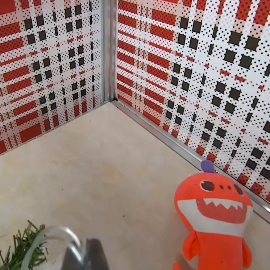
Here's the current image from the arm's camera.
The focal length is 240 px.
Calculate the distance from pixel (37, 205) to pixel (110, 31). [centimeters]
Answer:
47.7 cm
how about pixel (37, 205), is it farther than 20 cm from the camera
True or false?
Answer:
True
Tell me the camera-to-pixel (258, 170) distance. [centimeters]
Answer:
60.6 cm
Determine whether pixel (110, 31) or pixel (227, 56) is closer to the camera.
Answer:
Pixel (227, 56)
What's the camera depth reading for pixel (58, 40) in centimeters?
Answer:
60.6 cm
